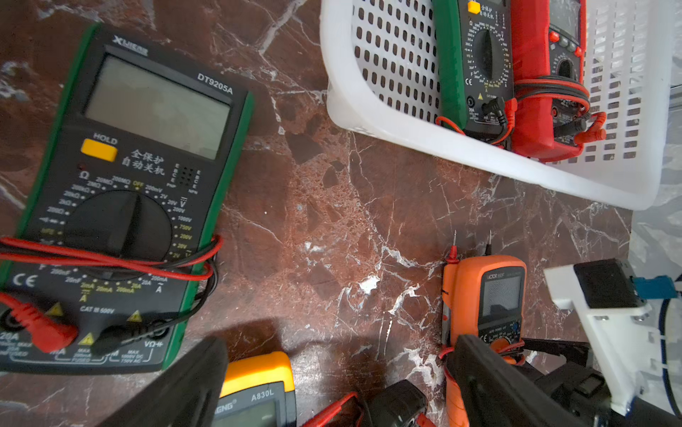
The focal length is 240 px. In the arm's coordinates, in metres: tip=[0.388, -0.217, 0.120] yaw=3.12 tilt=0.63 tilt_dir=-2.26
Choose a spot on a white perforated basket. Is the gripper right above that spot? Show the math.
White perforated basket: at (406, 135)
Spot straight below the gripper: (284, 281)
Gap right in the picture ~ 0.033 m
Gap up in the picture ~ 0.083 m
Picture right, in the arm's axes = (cos(yaw), sin(yaw)) = (cos(3.12), sin(3.12)) = (-1.000, 0.022)
Picture up, in the arm's axes = (-sin(yaw), cos(yaw)) = (-0.022, -1.000)
Move = gap right * picture right + gap up * picture up = 0.033 * (-1.000, 0.022) + 0.083 * (-0.022, -1.000) = (-0.035, -0.082) m
New position = tip + move = (0.388, -0.217) + (-0.035, -0.082) = (0.353, -0.299) m
Distance to move = sqrt((-0.035)**2 + (-0.082)**2) = 0.089 m
Lined up (within 0.02 m)? 0.089 >= 0.02, so no
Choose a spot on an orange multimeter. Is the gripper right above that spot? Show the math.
Orange multimeter: at (483, 292)
Spot straight below the gripper: (284, 281)
Gap right in the picture ~ 0.177 m
Gap up in the picture ~ -0.019 m
Picture right, in the arm's axes = (cos(yaw), sin(yaw)) = (cos(3.12), sin(3.12)) = (-1.000, 0.022)
Picture up, in the arm's axes = (-sin(yaw), cos(yaw)) = (-0.022, -1.000)
Move = gap right * picture right + gap up * picture up = 0.177 * (-1.000, 0.022) + (-0.019) * (-0.022, -1.000) = (-0.177, 0.023) m
New position = tip + move = (0.388, -0.217) + (-0.177, 0.023) = (0.211, -0.194) m
Distance to move = sqrt((-0.177)**2 + 0.023**2) = 0.178 m
Lined up (within 0.02 m)? 0.178 >= 0.02, so no
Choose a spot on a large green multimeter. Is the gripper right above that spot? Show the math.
Large green multimeter: at (121, 206)
Spot straight below the gripper: (284, 281)
Gap right in the picture ~ -0.092 m
Gap up in the picture ~ 0.053 m
Picture right, in the arm's axes = (cos(yaw), sin(yaw)) = (cos(3.12), sin(3.12)) = (-1.000, 0.022)
Picture up, in the arm's axes = (-sin(yaw), cos(yaw)) = (-0.022, -1.000)
Move = gap right * picture right + gap up * picture up = -0.092 * (-1.000, 0.022) + 0.053 * (-0.022, -1.000) = (0.091, -0.055) m
New position = tip + move = (0.388, -0.217) + (0.091, -0.055) = (0.479, -0.272) m
Distance to move = sqrt(0.091**2 + (-0.055)**2) = 0.106 m
Lined up (within 0.02 m)? 0.106 >= 0.02, so no
